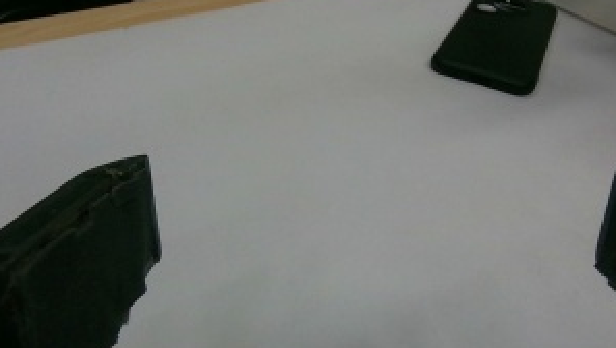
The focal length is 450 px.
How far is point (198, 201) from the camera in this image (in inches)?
9.16

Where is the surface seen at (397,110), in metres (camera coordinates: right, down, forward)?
(0.059, -0.042, 0.292)

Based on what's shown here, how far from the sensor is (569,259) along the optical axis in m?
0.208

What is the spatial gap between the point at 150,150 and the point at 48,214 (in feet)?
0.649

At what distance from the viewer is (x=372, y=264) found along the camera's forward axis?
20.6cm

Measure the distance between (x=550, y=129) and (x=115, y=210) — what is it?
10.99 inches

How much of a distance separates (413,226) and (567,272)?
0.241 feet

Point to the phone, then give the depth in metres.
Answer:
[498,42], 0.344 metres

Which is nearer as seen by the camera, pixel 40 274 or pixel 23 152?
pixel 40 274

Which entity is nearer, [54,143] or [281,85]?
[54,143]

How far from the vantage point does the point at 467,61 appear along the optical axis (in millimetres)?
322

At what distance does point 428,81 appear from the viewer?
31.7 centimetres

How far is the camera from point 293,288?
0.197m

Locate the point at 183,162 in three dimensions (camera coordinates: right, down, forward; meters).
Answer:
(-0.068, -0.007, 0.253)

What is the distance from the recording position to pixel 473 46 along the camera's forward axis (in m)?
0.337

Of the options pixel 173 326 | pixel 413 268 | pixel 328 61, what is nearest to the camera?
pixel 173 326

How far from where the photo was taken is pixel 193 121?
0.281 metres
